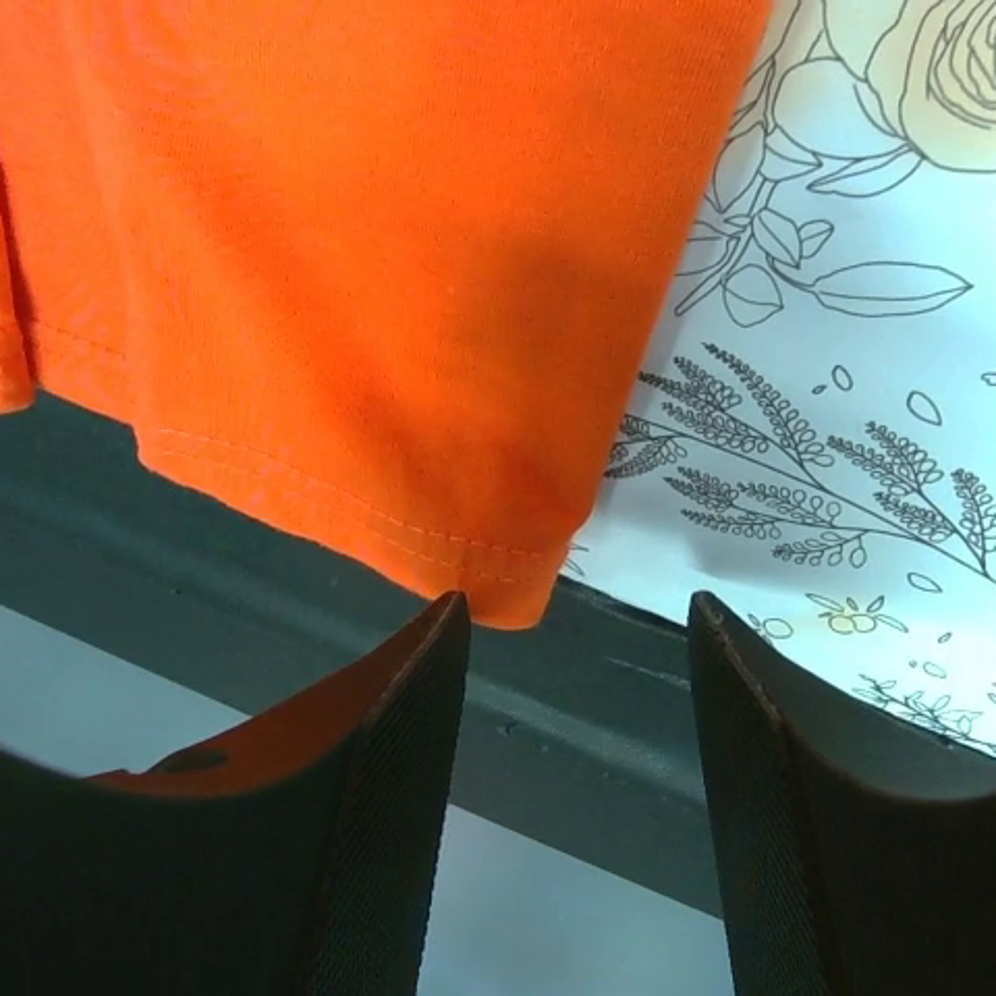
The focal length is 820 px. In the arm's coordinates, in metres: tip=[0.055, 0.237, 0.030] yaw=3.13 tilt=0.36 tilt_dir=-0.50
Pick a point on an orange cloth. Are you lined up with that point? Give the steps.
Orange cloth: at (349, 247)
Going straight down, the gripper lands at: (607, 545)
Offset right in the picture ≈ -0.042 m
Offset up in the picture ≈ 0.059 m
Picture right, in the arm's axes = (cos(yaw), sin(yaw)) = (cos(3.13), sin(3.13)) = (-1.000, 0.012)
Picture up, in the arm's axes = (-sin(yaw), cos(yaw)) = (-0.012, -1.000)
Move = offset right · picture right + offset up · picture up = -0.042 · (-1.000, 0.012) + 0.059 · (-0.012, -1.000) = (0.041, -0.060) m
Target = tip + move = (0.055, 0.237) + (0.041, -0.060) = (0.096, 0.177) m
Length of the move = √(0.041² + (-0.060)²) = 0.073 m
Lined up (within 0.02 m)? 0.073 ≥ 0.02, so no
